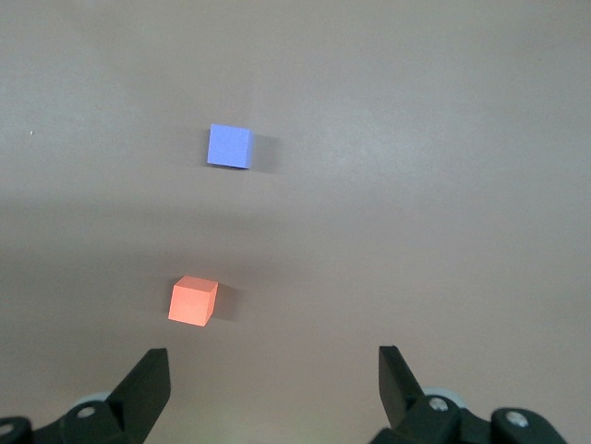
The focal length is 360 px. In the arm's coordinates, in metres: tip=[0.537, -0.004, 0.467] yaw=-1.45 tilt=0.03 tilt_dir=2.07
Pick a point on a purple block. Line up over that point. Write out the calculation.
Purple block: pixel (229, 145)
Where the gripper would land: (296, 223)
Error right in the picture ≈ -0.101 m
Error up in the picture ≈ 0.130 m
Picture right, in the arm's axes = (cos(yaw), sin(yaw)) = (cos(-1.45), sin(-1.45)) = (0.121, -0.993)
Picture up, in the arm's axes = (-sin(yaw), cos(yaw)) = (0.993, 0.121)
Move = error right × picture right + error up × picture up = -0.101 × (0.121, -0.993) + 0.130 × (0.993, 0.121) = (0.117, 0.116) m
New position = tip + move = (0.537, -0.004) + (0.117, 0.116) = (0.654, 0.112) m
Length of the move = √(0.117² + 0.116²) = 0.165 m
Already lined up (within 0.02 m)? 0.165 ≥ 0.02, so no
